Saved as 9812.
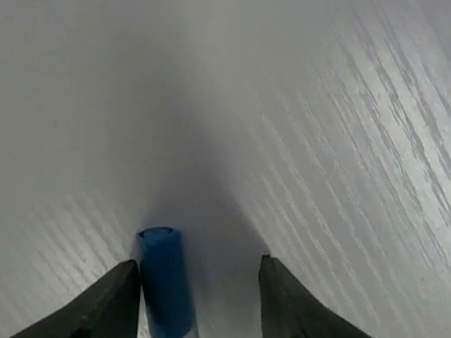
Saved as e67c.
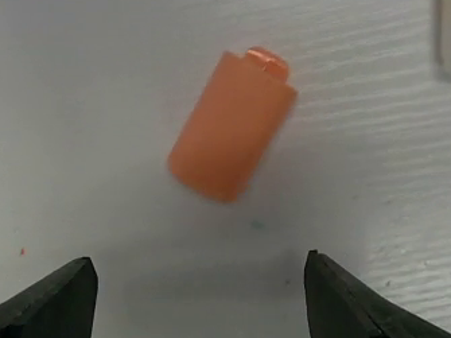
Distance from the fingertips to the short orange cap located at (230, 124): 4.2 cm.
